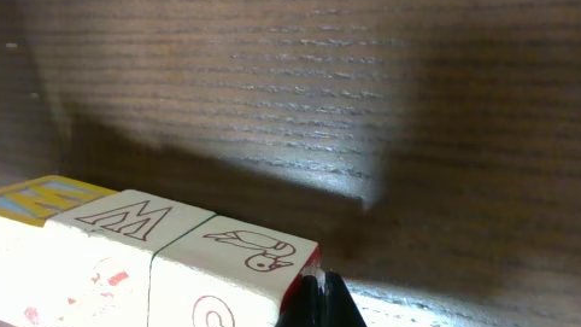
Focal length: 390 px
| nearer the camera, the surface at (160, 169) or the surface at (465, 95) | The surface at (465, 95) |
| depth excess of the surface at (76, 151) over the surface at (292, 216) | 2.5 cm |
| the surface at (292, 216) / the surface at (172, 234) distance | 3.1 cm |
